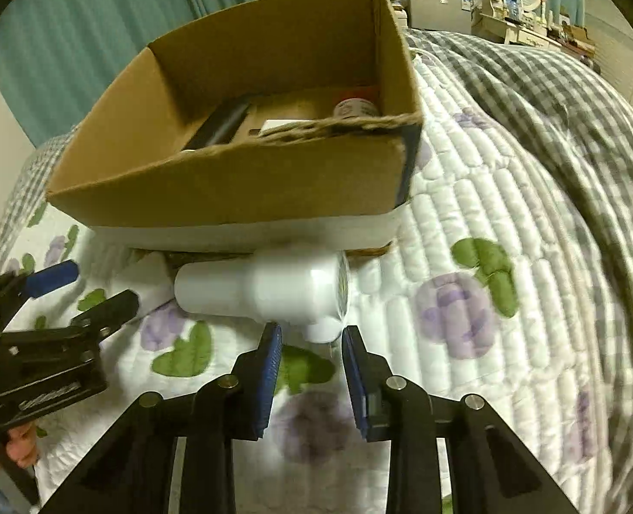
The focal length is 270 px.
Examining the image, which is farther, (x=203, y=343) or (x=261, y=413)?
(x=203, y=343)

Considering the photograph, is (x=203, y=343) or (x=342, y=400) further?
(x=203, y=343)

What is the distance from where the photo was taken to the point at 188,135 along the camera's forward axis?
238 millimetres

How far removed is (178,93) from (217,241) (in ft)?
0.704

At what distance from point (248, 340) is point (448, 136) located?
0.656ft

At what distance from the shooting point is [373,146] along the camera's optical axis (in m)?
0.071

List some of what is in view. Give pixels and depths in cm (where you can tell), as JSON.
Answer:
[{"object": "white bottle", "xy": [265, 290], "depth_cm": 11.2}, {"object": "quilt", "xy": [462, 241], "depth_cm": 13.6}, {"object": "grey checked blanket", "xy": [570, 102]}]

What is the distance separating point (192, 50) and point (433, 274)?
28.1cm

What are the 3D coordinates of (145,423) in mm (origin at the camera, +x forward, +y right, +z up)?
(50, -46, -45)

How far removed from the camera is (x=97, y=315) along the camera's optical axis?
0.104 m

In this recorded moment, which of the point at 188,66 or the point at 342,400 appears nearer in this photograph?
the point at 342,400

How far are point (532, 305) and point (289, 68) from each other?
10.67 inches

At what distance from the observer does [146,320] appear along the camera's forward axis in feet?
0.525

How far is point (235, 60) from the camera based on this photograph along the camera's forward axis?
0.196 meters

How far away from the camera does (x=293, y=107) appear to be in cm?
22.1

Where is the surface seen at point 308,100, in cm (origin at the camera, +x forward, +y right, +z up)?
(22.2, -0.7, 14.9)

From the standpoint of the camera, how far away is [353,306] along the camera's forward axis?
0.150 m

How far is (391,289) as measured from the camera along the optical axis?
0.146 m
